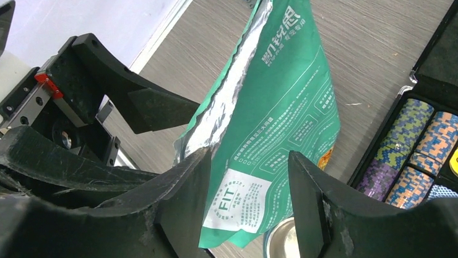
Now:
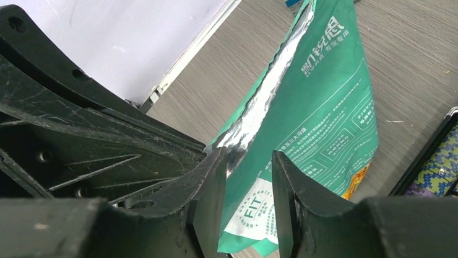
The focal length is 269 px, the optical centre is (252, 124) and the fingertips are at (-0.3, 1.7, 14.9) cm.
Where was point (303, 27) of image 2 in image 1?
[263, 18]
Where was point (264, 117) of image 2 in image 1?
[233, 109]
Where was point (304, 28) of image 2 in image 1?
[264, 18]
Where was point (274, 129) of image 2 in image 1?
[242, 120]
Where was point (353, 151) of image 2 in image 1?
[317, 135]
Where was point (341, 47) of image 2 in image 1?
[299, 36]
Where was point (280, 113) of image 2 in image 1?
[247, 104]
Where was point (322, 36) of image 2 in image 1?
[281, 26]
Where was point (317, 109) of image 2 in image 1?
[281, 98]
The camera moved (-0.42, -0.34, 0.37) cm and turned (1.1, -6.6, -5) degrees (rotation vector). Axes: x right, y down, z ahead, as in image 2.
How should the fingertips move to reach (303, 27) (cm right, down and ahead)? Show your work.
Match in image 1: (263, 18)
Lens distortion: small
Without the rotation = (263, 18) rotated by (-1.1, 6.6, 5) degrees = (303, 25)
Shift in y = 25 - 27 = -2 px, too small to triangulate
Estimated depth ≈ 13.8 cm
Right of the camera = (x - centre x) · depth / focal length = (303 - 252) · 13.8 / 269 = 2.6 cm
Down from the camera = (y - centre y) · depth / focal length = (27 - 124) · 13.8 / 269 = -5.0 cm
Offset = (right, down, depth) - fingertips = (2.6, -5.0, 13.8) - (-0.3, 1.7, 14.9) = (2.9, -6.7, -1.1) cm
Between the fingers? no
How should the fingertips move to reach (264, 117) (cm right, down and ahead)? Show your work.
Match in image 1: (233, 109)
Lens distortion: small
Without the rotation = (233, 109) rotated by (-1.1, 6.6, 5) degrees = (265, 114)
Shift in y = 114 - 117 = -3 px, too small to triangulate
Estimated depth ≈ 14.8 cm
Right of the camera = (x - centre x) · depth / focal length = (264 - 252) · 14.8 / 269 = 0.7 cm
Down from the camera = (y - centre y) · depth / focal length = (117 - 124) · 14.8 / 269 = -0.4 cm
Offset = (right, down, depth) - fingertips = (0.7, -0.4, 14.8) - (-0.3, 1.7, 14.9) = (1.0, -2.1, -0.1) cm
Between the fingers? maybe
